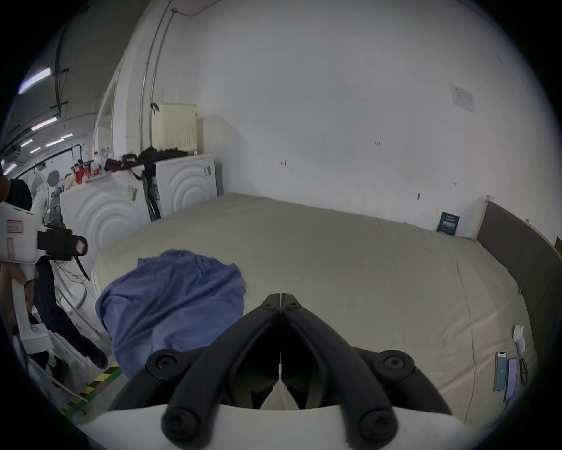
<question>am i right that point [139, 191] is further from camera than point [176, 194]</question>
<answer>Nope.</answer>
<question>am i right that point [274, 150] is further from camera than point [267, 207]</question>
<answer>Yep.</answer>
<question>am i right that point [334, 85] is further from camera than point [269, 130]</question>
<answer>Nope.</answer>
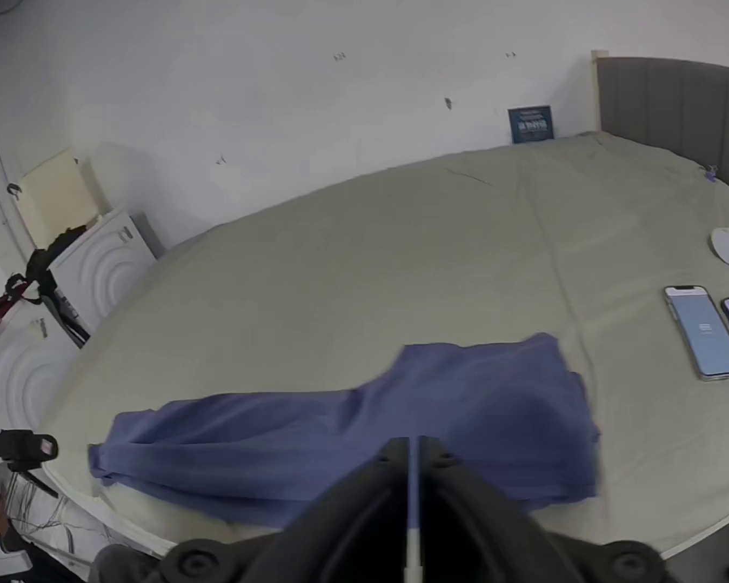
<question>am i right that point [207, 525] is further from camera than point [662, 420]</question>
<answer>Yep.</answer>
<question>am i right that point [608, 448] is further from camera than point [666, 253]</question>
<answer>Nope.</answer>
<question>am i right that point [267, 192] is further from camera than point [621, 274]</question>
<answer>Yep.</answer>
